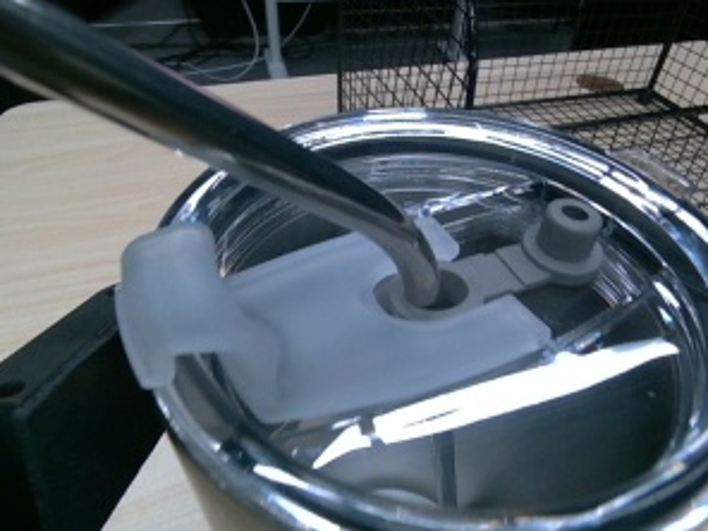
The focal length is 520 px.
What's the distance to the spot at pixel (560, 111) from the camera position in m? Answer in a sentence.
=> Looking through the camera, the spot at pixel (560, 111) is about 0.472m away.
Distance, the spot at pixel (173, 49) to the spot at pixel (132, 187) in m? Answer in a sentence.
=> The distance of the spot at pixel (173, 49) from the spot at pixel (132, 187) is about 2.112m.
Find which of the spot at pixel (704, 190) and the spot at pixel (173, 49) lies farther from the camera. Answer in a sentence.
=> Seen from the camera, of the spot at pixel (704, 190) and the spot at pixel (173, 49) the further one is the spot at pixel (173, 49).
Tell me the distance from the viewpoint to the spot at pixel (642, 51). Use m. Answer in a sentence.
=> The scene depth at the spot at pixel (642, 51) is 0.597m.
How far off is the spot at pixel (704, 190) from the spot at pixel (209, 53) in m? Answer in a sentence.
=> The vector from the spot at pixel (209, 53) to the spot at pixel (704, 190) has a length of 2.164m.
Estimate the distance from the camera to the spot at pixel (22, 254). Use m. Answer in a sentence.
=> Looking through the camera, the spot at pixel (22, 254) is about 0.319m away.
